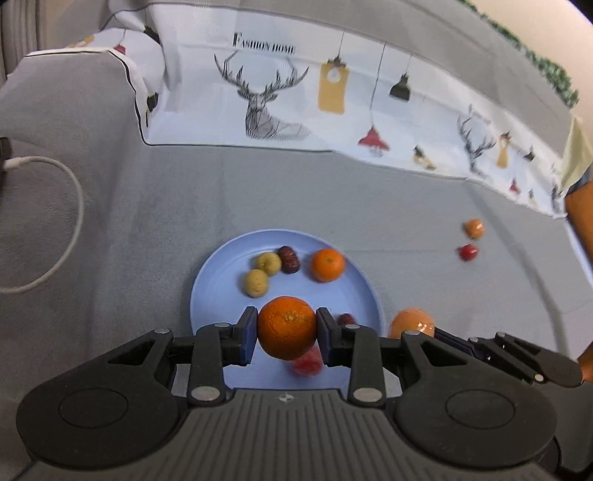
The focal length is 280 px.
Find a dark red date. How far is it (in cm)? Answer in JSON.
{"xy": [288, 259], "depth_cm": 29.9}
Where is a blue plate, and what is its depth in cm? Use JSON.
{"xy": [219, 270], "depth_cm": 27.3}
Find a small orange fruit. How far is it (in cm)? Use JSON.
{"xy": [473, 228], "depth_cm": 44.9}
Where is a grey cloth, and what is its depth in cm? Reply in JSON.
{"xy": [148, 207], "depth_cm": 31.3}
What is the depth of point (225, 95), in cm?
44.9
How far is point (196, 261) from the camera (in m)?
0.288
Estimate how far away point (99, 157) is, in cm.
22.2
